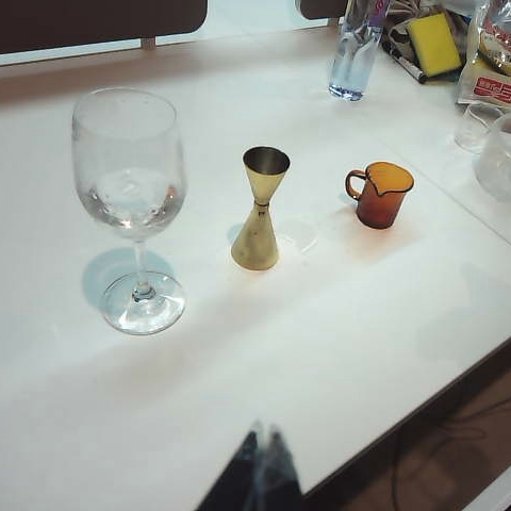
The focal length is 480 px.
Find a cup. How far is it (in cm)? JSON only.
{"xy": [390, 181], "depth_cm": 59.2}
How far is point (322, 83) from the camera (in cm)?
83.3
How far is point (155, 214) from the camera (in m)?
0.337
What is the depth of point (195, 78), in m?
0.764
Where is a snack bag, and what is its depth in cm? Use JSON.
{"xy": [500, 45], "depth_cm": 84.6}
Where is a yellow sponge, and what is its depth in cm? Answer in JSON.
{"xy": [430, 34], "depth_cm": 89.2}
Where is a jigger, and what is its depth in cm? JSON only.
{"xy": [266, 164], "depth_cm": 45.5}
